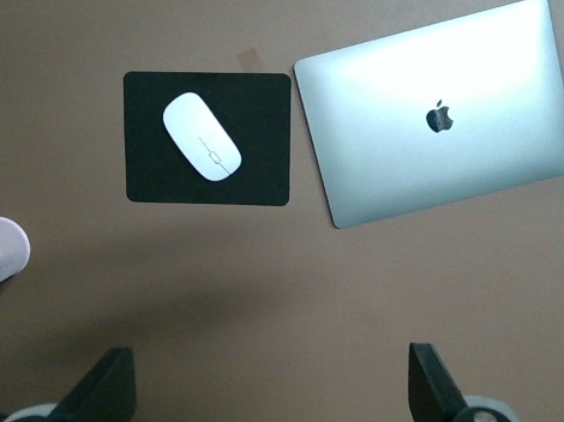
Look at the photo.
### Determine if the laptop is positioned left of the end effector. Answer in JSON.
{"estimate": false}

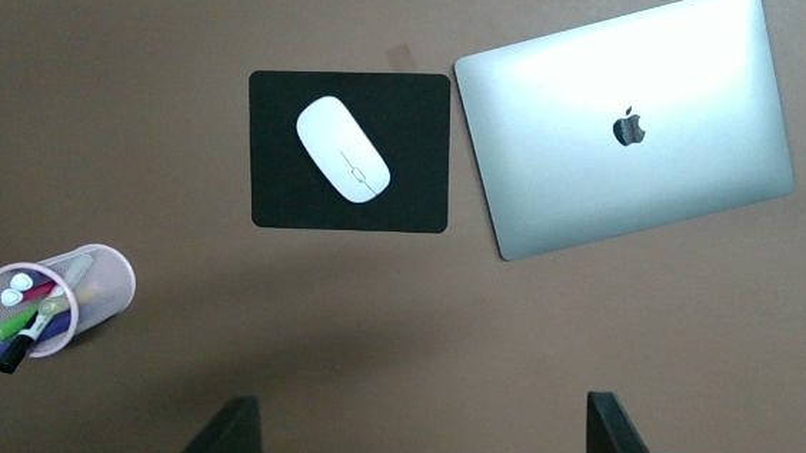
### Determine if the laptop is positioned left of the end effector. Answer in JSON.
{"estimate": false}

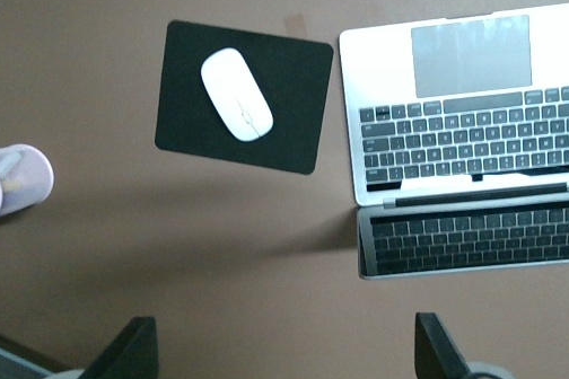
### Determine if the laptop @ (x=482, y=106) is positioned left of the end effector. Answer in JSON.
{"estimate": false}

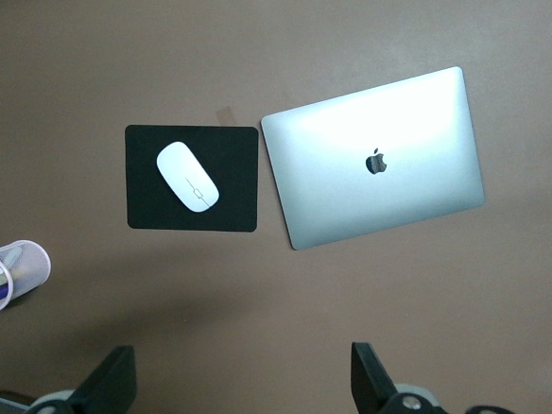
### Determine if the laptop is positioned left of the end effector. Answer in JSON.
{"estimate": false}

